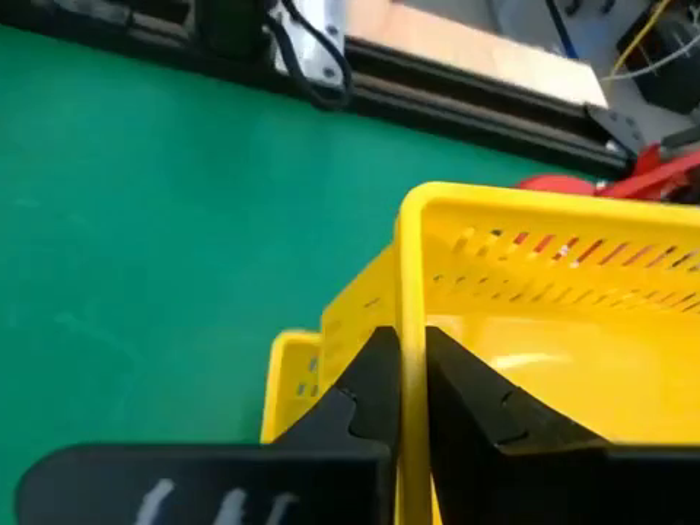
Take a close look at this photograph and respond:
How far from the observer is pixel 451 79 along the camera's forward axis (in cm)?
42.8

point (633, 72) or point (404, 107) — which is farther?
point (633, 72)

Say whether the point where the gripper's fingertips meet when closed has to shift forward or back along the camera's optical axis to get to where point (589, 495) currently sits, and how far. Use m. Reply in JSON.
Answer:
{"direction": "back", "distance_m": 0.072}

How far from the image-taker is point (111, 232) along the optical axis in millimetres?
267

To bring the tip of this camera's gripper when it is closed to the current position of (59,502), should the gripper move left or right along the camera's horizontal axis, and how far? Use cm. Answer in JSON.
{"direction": "left", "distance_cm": 3.5}

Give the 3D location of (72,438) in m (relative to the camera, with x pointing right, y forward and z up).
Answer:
(-0.124, 0.209, -0.078)

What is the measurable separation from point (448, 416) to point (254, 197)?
10.10 inches

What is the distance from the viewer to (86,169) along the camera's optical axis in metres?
0.284

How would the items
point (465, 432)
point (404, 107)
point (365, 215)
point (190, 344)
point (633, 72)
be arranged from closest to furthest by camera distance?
point (465, 432)
point (190, 344)
point (365, 215)
point (404, 107)
point (633, 72)

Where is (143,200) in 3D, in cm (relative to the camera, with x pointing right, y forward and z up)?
(-12.4, 28.4, 3.7)

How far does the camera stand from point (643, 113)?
8.612ft

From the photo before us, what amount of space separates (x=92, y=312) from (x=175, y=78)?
0.193m

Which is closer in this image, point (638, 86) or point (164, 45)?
point (164, 45)

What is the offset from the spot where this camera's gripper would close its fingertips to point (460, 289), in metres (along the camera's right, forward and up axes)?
(0.024, 0.046, 0.010)

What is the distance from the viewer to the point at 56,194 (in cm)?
27.0

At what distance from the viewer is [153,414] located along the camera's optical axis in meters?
0.223

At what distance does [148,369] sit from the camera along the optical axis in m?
0.234

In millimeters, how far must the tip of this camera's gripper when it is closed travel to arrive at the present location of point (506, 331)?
79

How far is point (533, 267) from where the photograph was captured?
143 millimetres

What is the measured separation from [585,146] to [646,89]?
2.914 m

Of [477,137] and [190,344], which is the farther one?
[477,137]

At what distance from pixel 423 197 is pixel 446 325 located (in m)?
0.075

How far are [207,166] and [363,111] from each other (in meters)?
0.145

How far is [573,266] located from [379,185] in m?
0.217

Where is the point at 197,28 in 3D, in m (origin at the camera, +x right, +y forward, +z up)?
(-0.109, 0.337, 0.168)

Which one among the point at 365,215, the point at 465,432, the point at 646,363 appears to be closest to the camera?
the point at 465,432

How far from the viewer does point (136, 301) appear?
0.250 m
